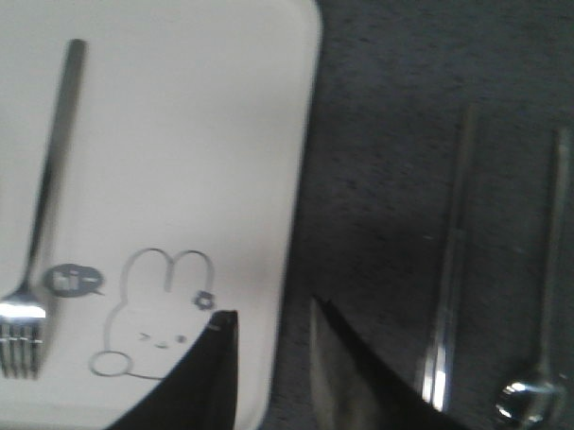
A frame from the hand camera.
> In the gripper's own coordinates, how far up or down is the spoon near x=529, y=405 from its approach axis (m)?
It's 0.121 m down.
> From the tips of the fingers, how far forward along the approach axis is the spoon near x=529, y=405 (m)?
0.112 m along the approach axis.
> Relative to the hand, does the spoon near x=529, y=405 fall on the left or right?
right
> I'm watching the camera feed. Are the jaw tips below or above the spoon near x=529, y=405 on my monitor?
In the picture, the jaw tips are above the spoon near x=529, y=405.
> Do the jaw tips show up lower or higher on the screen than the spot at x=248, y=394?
In the picture, the jaw tips appear higher than the spot at x=248, y=394.
